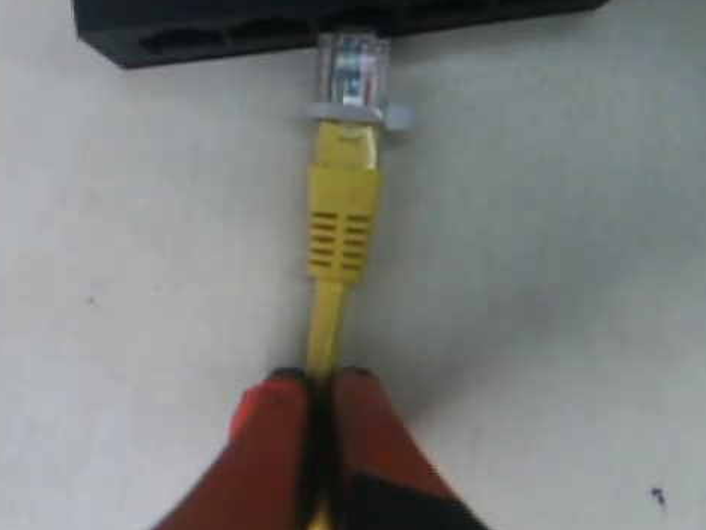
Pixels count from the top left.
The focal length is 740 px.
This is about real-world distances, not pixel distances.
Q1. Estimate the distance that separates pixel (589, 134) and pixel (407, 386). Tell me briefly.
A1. Pixel (589, 134) and pixel (407, 386) sit about 2.0 in from each other.

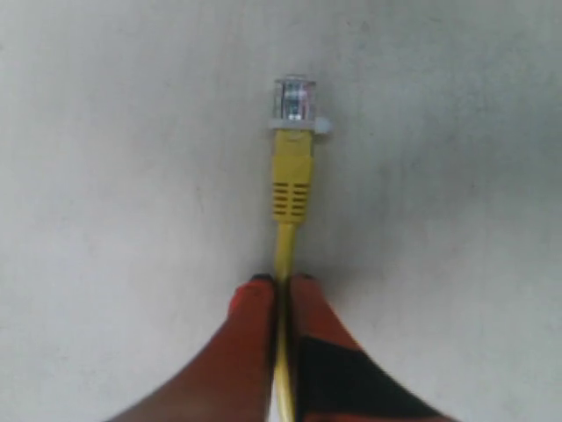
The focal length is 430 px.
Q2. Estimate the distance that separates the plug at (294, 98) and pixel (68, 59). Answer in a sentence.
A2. The plug at (294, 98) and pixel (68, 59) sit about 2.9 in from each other.

